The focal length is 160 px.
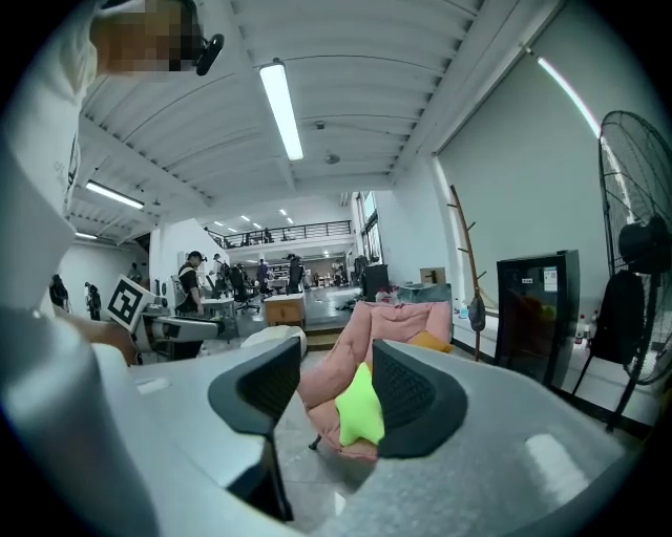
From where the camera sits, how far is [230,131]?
136.3 cm

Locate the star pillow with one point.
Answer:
[360,410]

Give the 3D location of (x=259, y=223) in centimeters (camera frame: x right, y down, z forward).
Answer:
(-218.0, -113.6, 417.8)

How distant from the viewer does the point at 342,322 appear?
262.2 centimetres

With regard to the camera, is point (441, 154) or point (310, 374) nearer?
point (310, 374)

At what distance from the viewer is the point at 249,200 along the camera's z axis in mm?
2850

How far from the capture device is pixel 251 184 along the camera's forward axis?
264.2 centimetres

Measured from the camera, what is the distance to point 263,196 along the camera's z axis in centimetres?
283.9

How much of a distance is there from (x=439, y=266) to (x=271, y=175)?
3.080 meters

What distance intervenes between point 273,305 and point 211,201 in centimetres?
269.2

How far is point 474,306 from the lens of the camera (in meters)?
0.928

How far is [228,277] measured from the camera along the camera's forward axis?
3.492 m

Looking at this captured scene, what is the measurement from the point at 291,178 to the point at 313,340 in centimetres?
268.2

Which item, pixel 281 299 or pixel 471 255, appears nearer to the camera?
pixel 471 255

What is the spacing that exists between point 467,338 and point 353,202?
397.7 cm

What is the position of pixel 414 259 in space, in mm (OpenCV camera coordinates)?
(1337, -72, 2560)

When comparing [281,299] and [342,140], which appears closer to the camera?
[342,140]

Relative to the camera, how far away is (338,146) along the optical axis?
203.0 centimetres
